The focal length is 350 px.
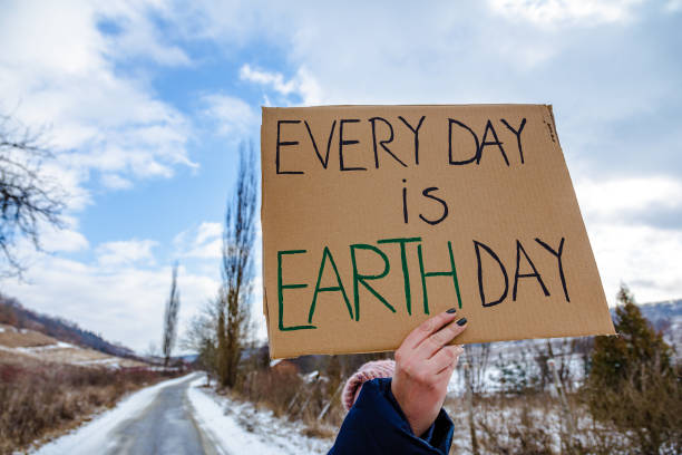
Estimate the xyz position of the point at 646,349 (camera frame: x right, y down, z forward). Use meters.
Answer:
(7.88, 3.14, 9.08)

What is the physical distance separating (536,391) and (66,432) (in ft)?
33.7

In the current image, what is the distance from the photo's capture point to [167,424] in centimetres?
911

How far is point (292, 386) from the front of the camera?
10852 millimetres

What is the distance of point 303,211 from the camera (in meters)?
1.04

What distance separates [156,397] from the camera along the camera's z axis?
643 inches

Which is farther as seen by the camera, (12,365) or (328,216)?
(12,365)

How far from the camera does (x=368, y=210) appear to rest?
105 centimetres

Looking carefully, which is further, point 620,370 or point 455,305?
point 620,370

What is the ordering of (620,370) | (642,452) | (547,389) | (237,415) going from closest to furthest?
(642,452), (547,389), (620,370), (237,415)

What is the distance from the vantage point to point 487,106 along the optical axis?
3.99ft

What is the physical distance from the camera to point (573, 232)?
1.05 meters

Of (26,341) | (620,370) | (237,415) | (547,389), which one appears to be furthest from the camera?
(26,341)

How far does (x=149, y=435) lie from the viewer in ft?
25.5

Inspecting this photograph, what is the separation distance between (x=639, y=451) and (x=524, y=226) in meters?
4.91

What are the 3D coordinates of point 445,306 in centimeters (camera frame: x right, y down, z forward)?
(28, 21, 96)

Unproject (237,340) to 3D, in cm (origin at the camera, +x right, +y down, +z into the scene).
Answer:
(-517, 567, 1766)

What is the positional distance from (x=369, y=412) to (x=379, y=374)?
21.5 inches

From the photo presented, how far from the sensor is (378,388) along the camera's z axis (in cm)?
91

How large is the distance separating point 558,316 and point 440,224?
1.31 feet

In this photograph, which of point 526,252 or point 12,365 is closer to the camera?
point 526,252

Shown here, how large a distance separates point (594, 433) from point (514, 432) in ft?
3.40

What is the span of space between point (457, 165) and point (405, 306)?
48cm
